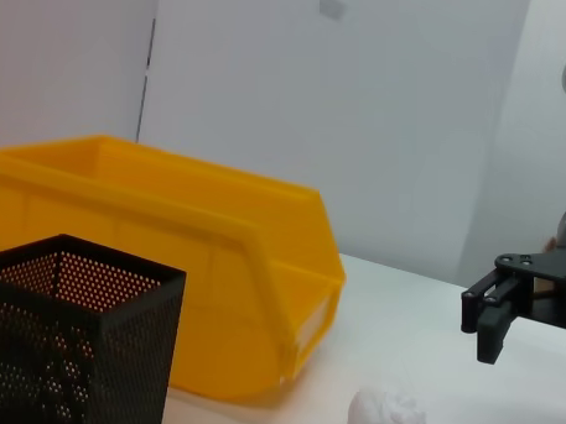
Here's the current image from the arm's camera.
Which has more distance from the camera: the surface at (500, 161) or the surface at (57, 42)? the surface at (500, 161)
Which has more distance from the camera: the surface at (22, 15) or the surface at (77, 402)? the surface at (22, 15)
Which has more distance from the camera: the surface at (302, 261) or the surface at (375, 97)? the surface at (375, 97)
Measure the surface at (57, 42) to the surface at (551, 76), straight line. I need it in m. 2.032 meters
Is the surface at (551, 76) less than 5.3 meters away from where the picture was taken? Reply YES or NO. YES
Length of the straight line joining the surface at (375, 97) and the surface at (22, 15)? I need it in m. 0.374 meters
